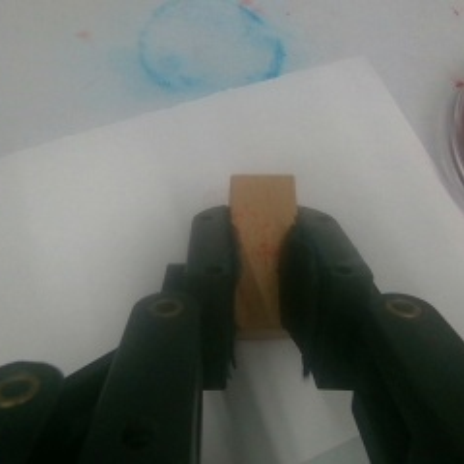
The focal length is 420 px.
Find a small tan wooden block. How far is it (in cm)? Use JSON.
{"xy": [261, 194], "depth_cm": 9.6}
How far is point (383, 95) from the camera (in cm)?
13.9
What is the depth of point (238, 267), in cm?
9.0
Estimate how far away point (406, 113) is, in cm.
13.7
